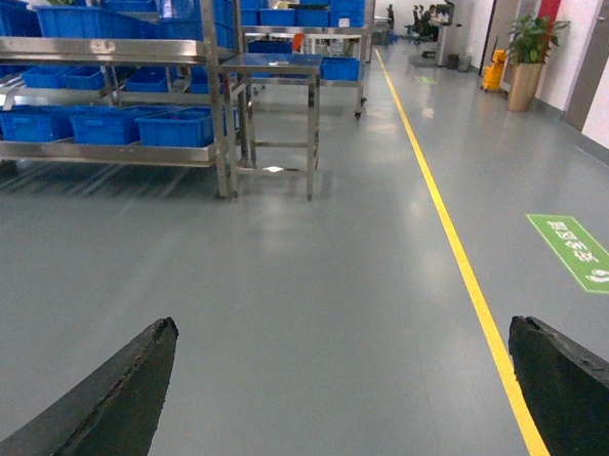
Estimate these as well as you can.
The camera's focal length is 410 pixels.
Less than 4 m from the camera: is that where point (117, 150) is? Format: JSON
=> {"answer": true}
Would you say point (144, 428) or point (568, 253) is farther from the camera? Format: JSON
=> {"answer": "point (568, 253)"}
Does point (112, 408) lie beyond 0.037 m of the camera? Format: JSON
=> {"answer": true}
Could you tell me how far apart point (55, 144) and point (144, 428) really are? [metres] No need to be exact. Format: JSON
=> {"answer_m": 2.7}
